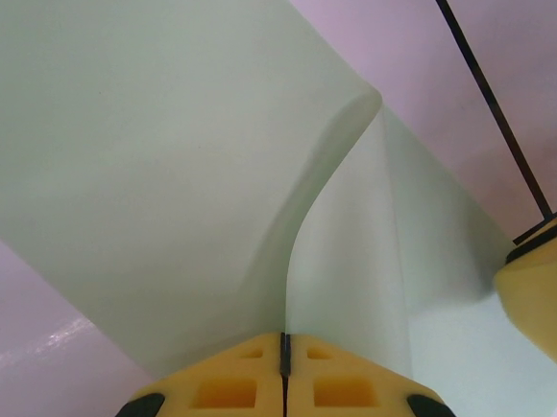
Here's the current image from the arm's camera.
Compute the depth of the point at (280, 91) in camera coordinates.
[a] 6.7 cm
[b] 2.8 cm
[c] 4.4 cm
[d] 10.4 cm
d
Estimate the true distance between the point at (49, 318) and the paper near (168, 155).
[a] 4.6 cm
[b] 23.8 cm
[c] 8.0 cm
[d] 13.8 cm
a
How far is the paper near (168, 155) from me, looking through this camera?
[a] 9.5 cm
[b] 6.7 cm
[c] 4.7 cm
a
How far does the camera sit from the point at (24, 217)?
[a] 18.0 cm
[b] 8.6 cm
b
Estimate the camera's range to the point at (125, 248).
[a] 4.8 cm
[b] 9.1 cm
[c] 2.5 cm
b
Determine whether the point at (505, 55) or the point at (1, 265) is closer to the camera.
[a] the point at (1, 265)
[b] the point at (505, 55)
a
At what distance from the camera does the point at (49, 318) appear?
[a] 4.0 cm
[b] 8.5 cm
b
